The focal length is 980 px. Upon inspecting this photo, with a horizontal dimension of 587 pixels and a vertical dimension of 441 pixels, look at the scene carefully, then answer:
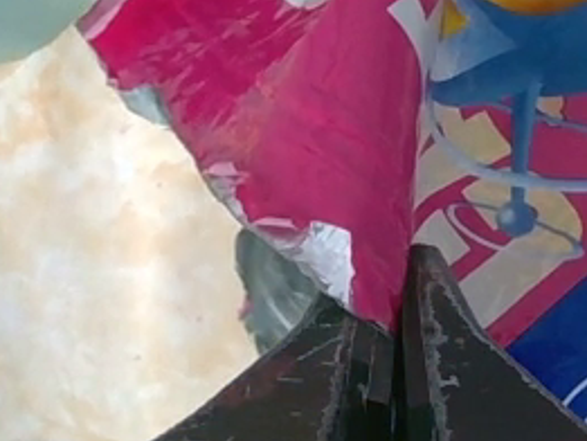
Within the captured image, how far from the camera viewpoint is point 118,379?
21.69 inches

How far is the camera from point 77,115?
54.0 centimetres

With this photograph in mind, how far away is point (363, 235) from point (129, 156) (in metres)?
0.419

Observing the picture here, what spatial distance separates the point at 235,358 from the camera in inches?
20.26

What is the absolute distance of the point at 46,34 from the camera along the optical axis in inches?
21.04

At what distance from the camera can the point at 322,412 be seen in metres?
0.086

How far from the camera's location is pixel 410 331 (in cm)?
10.8

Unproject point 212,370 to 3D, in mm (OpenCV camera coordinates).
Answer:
(-40, 76, 521)

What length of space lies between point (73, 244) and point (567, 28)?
1.382 feet

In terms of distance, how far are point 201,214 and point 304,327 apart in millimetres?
408

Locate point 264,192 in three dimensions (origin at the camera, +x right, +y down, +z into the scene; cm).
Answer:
(-0.3, -0.4, 12.7)

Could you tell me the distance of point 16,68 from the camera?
21.88 inches

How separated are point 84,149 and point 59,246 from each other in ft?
0.186

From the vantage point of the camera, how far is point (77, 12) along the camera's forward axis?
1.706 feet

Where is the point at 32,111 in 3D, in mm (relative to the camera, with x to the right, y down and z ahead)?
(-141, -61, 555)

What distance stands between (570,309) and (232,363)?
36.4 cm

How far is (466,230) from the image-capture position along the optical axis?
16.1 cm
